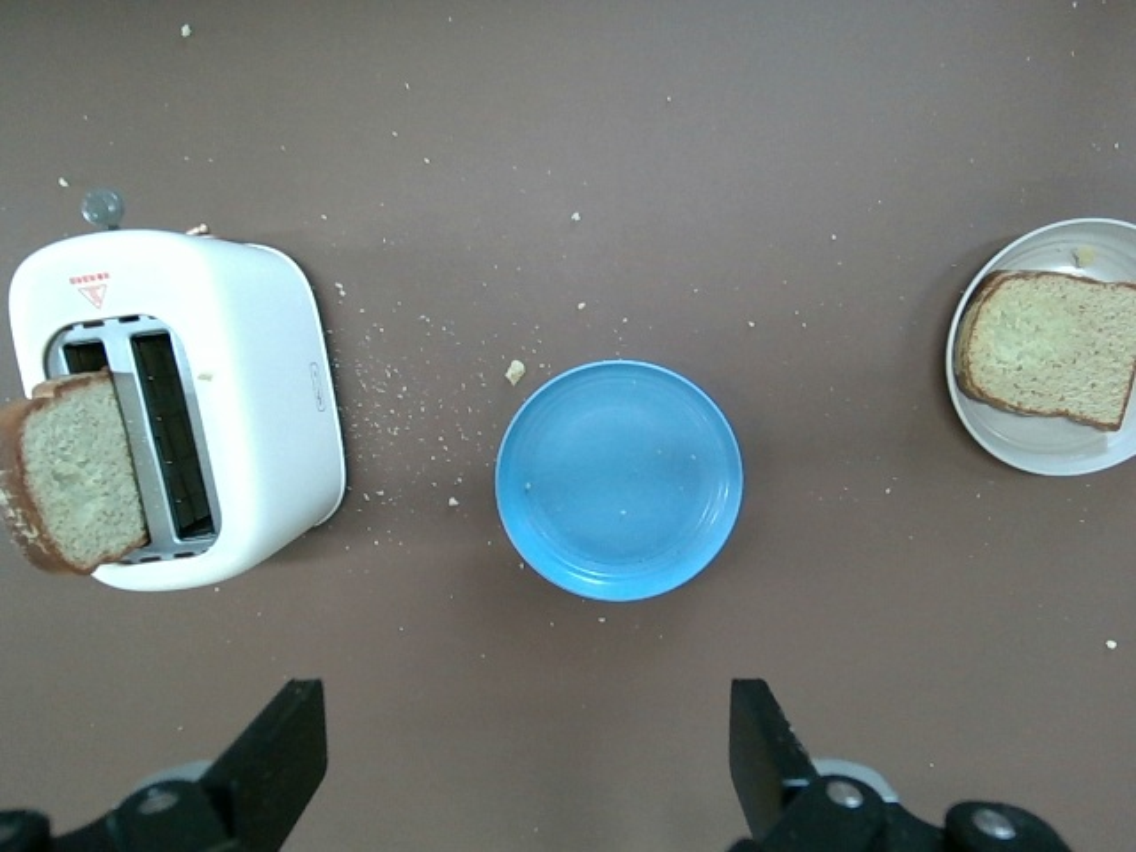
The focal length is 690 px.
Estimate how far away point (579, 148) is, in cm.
53.2
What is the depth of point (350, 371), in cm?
56.3
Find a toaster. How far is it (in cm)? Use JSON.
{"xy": [231, 393], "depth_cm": 41.1}
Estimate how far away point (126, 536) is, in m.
0.410
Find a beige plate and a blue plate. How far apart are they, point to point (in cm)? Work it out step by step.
Beige plate: pixel (1046, 448), depth ≈ 55.2 cm
Blue plate: pixel (618, 480), depth ≈ 56.7 cm
Difference across the image ≈ 34.7 cm
Depth difference = 56.7 − 55.2 = 1.5 cm
Total distance = √(difference across the image² + depth difference²) = √(34.7² + 1.5²) = 34.7 cm
